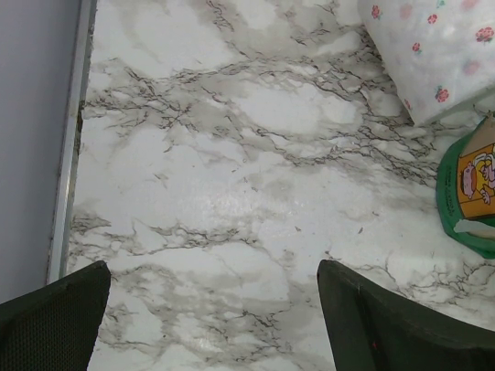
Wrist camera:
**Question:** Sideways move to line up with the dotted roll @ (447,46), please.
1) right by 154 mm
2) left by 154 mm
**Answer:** 1

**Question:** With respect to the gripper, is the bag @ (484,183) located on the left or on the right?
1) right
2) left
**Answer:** 1

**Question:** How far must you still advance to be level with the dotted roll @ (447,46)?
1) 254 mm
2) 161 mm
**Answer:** 2

